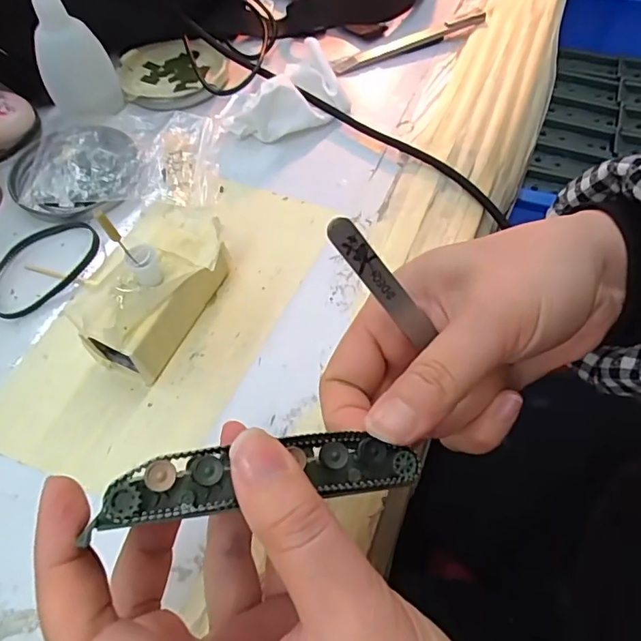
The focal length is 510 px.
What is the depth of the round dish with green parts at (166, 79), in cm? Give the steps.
Opposite edges: (121, 85), (227, 65)
Physical size ≈ 8.0 cm
Size in pixels = √((227 - 121)² + (85 - 65)²) = 108 px
Distance = focal length × physical size / size in pixels = 510 × 8.0 / 108 = 37.8 cm
